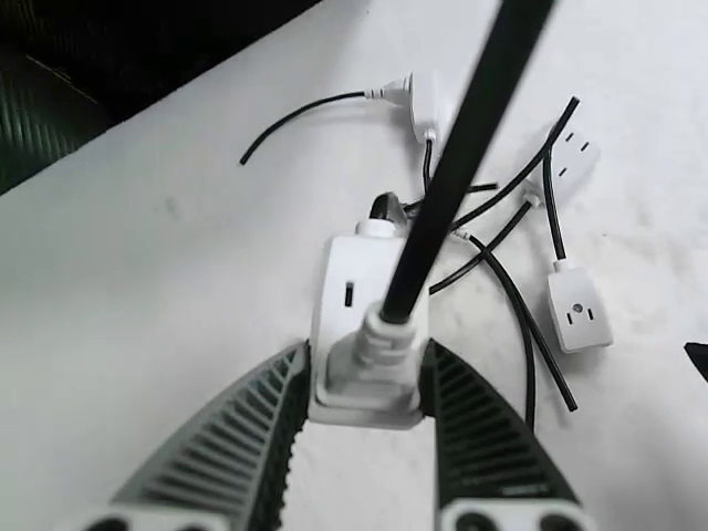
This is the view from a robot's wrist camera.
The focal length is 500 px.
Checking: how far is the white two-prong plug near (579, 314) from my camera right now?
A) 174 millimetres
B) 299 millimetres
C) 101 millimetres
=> B
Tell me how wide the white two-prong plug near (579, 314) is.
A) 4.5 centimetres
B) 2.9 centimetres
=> B
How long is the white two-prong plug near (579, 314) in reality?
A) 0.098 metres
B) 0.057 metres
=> B
